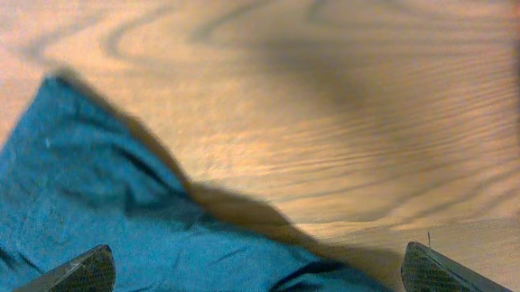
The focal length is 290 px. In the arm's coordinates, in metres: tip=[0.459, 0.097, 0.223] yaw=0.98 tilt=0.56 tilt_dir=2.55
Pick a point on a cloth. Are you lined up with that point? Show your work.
Cloth: at (78, 192)
Where the gripper would land: (256, 220)
Error right in the picture ≈ -0.169 m
Error up in the picture ≈ 0.029 m
Picture right, in the arm's axes = (cos(yaw), sin(yaw)) = (cos(0.98), sin(0.98)) = (0.557, 0.830)
Picture up, in the arm's axes = (-sin(yaw), cos(yaw)) = (-0.830, 0.557)
Move = error right × picture right + error up × picture up = -0.169 × (0.557, 0.830) + 0.029 × (-0.830, 0.557) = (-0.118, -0.124) m
Goal = tip + move = (0.459, 0.097) + (-0.118, -0.124) = (0.341, -0.027) m
Distance to move = √((-0.118)² + (-0.124)²) = 0.171 m
Lined up (within 0.02 m)? 0.171 ≥ 0.02, so no
